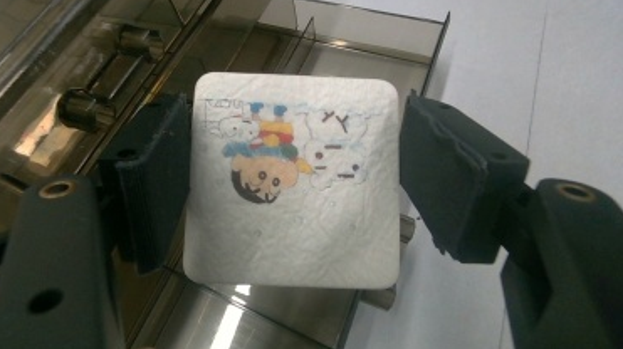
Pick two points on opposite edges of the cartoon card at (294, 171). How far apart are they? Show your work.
Actual span ≈ 5.1 cm
Endpoints: (290, 284), (298, 76)
Apparent span = √((298 - 290)² + (284 - 76)²) = 208 px
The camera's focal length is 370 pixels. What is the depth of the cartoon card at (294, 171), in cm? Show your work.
Depth = focal length × actual span / apparent span = 370 × 5.1 / 208 = 9.1 cm
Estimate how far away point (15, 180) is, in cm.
8.7
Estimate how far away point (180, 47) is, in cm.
12.6
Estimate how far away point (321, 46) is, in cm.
21.0
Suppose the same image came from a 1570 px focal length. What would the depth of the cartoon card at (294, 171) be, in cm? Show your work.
Depth = focal length × actual span / apparent span = 1570 × 5.1 / 208 = 38.5 cm
